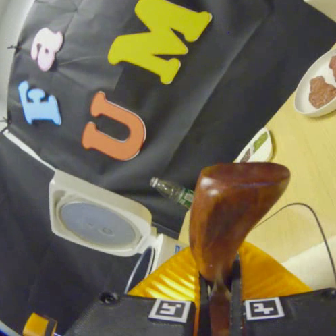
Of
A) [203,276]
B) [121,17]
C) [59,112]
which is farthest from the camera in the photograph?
[59,112]

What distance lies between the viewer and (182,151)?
880 mm

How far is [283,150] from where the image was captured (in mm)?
438

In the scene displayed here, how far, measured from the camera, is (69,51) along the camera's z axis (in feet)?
2.47

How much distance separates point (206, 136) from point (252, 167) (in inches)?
30.29

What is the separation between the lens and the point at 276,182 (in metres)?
0.07

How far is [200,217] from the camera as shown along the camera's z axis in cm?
7.9

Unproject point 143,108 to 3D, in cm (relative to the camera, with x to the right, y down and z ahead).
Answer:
(-10.4, -26.4, 82.6)

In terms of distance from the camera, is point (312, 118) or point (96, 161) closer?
point (312, 118)

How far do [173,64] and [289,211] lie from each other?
26.15 inches

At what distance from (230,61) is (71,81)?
0.68 metres

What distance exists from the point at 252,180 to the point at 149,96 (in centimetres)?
80.0

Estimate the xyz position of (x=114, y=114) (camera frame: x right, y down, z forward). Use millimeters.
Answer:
(-229, -247, 863)

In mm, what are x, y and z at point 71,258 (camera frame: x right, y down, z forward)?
(-592, 590, 1069)

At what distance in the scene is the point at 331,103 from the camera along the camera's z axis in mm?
281

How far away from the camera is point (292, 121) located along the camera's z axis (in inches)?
18.07

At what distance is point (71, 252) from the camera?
110.3 cm

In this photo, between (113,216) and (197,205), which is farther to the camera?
(113,216)

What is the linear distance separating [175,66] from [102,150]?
0.54m

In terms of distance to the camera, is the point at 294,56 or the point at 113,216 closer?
the point at 113,216

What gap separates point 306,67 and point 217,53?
12.31 inches

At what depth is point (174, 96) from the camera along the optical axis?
0.77 metres

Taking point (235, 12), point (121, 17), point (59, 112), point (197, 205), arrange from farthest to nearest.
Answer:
point (59, 112), point (121, 17), point (235, 12), point (197, 205)
